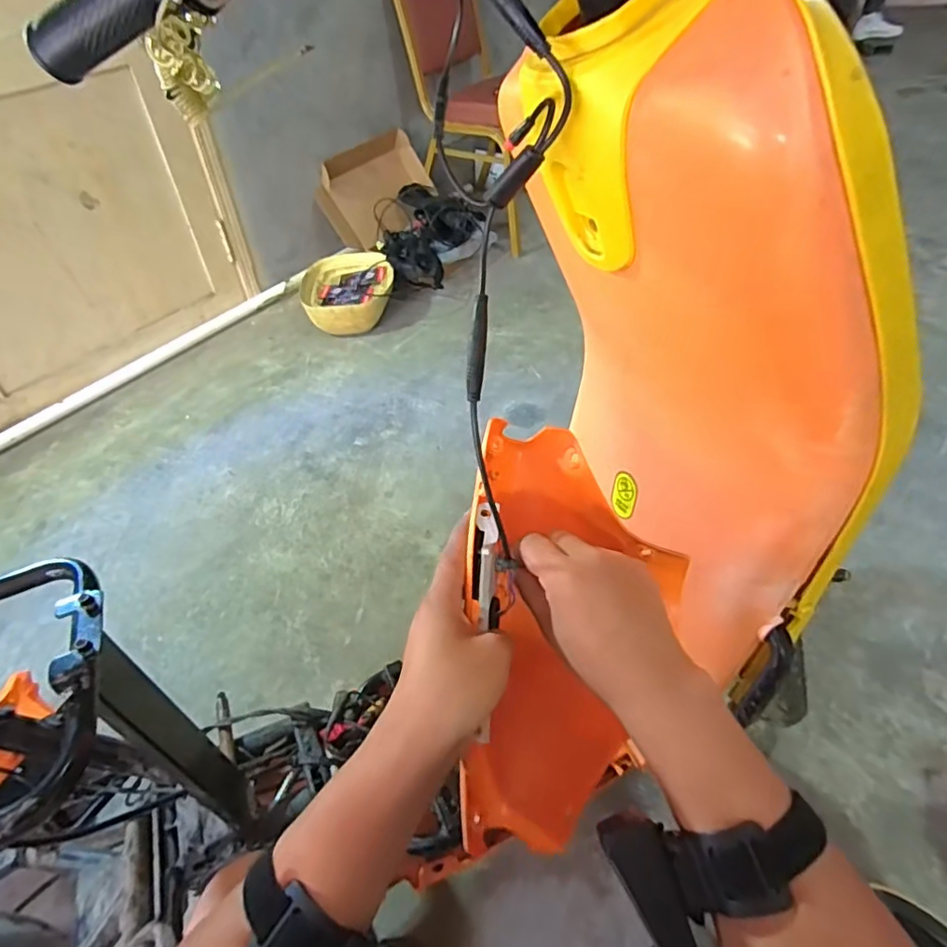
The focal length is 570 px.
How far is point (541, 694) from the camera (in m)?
0.377
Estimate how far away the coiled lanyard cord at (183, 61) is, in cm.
41.4
